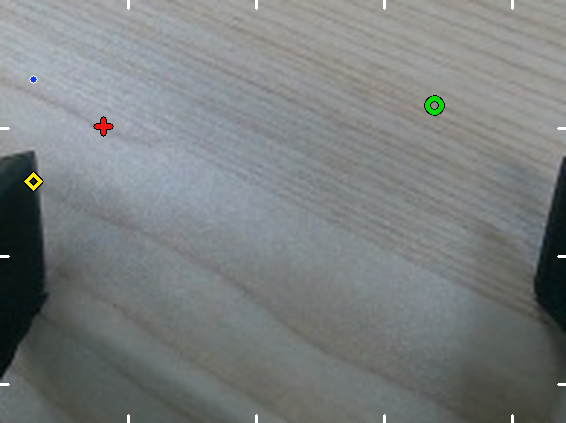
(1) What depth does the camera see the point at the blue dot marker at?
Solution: 114 millimetres.
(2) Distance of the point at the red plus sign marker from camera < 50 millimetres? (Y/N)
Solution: N.
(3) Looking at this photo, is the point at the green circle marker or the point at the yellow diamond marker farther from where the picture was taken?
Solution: The point at the green circle marker.
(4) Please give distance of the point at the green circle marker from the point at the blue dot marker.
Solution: 75 millimetres.
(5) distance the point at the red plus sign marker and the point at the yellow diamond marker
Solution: 32 millimetres.
